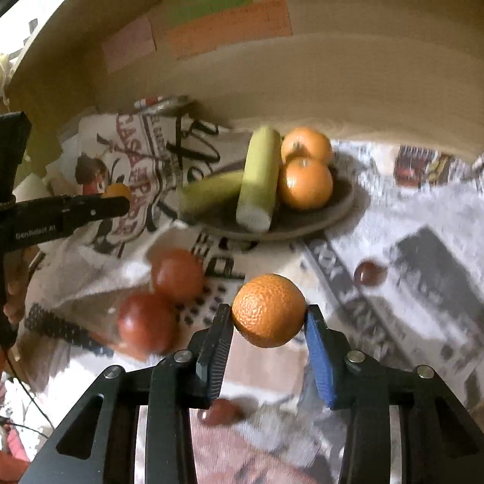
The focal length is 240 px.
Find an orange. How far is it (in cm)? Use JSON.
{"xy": [270, 305], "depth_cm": 10.6}
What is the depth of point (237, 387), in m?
0.140
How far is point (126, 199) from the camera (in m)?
0.186
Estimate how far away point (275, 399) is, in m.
0.131
